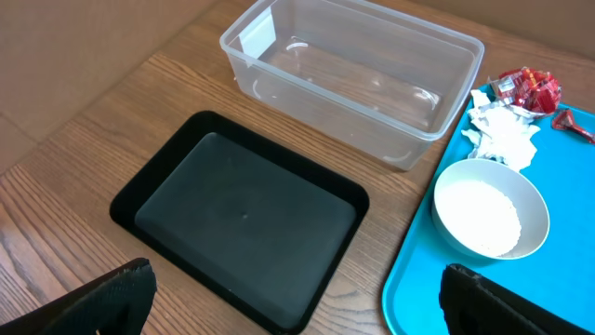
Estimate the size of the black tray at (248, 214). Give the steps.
Real span ≈ 27.1 cm
Edge pixels: (143, 167), (334, 269)
Span in pixels = √((334 − 143)² + (269 − 167)²) = 217 px
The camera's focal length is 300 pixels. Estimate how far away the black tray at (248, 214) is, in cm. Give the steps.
Distance = focal length × real span / span in pixels = 300 × 27.1 / 217 = 37.5 cm
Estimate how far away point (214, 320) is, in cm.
33.0
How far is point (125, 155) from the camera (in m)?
0.442
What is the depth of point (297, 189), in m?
0.403
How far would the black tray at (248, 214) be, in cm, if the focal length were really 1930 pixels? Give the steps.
Distance = focal length × real span / span in pixels = 1930 × 27.1 / 217 = 241.0 cm
